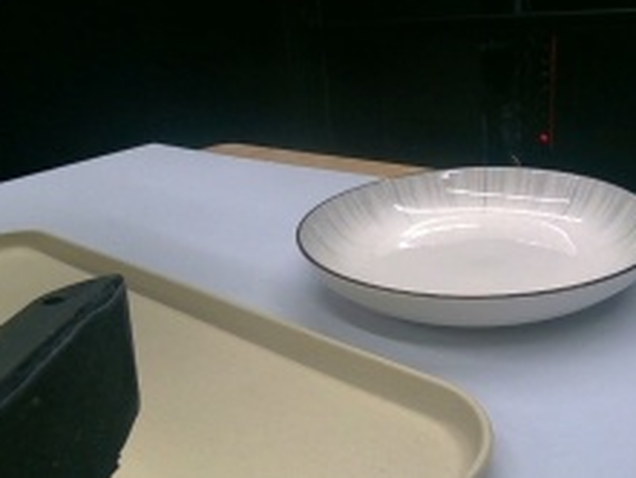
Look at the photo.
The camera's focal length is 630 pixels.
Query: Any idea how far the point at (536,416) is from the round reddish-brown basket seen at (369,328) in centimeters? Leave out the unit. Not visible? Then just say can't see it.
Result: can't see it
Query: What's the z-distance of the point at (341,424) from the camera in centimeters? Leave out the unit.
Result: 21.9
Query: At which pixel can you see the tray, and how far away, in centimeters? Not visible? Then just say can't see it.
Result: (185,390), 25.0 cm
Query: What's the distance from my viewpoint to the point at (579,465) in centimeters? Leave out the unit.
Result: 19.0
